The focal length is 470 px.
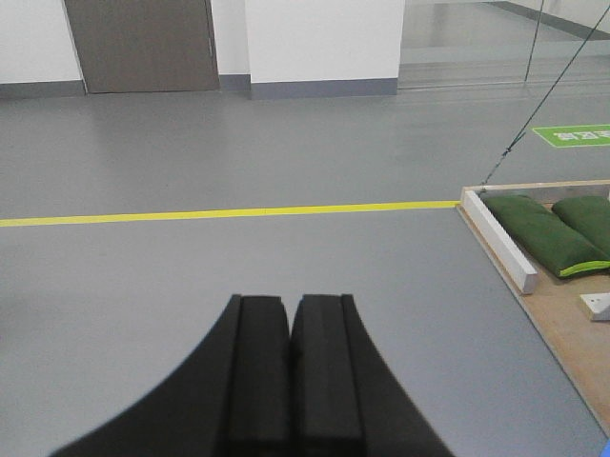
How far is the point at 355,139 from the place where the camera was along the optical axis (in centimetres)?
249.8

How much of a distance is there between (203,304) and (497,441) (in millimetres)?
849

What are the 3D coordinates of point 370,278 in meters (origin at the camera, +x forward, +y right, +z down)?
(1.504, 0.250, 0.231)

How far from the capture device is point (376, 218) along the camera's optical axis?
1.816 m

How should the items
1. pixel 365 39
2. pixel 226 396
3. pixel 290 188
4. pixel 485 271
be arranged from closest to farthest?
pixel 226 396, pixel 485 271, pixel 290 188, pixel 365 39

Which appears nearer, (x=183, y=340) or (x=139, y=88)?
(x=183, y=340)

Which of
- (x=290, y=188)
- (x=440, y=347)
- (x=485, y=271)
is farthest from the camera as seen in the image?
(x=290, y=188)

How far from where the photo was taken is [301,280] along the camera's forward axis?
150.7 cm

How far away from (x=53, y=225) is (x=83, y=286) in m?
0.468

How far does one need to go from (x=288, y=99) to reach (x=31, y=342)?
2220 millimetres

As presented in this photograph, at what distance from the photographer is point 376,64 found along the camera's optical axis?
3.030 metres

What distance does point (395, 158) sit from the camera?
2280 millimetres

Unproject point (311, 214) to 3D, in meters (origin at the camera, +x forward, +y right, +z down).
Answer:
(1.855, 0.074, 0.032)

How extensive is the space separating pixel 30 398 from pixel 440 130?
7.189 feet

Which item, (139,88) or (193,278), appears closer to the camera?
(193,278)

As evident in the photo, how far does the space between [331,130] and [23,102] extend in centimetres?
219.3

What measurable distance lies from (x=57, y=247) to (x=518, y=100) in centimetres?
267.2

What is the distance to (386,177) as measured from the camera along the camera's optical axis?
211.2 cm

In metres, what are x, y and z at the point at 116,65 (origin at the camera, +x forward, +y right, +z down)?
(3.257, -1.209, -0.975)

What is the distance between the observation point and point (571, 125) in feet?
8.374

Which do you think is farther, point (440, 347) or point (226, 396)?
point (440, 347)

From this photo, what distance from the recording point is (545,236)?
1.507 metres

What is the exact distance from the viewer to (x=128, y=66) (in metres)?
3.257
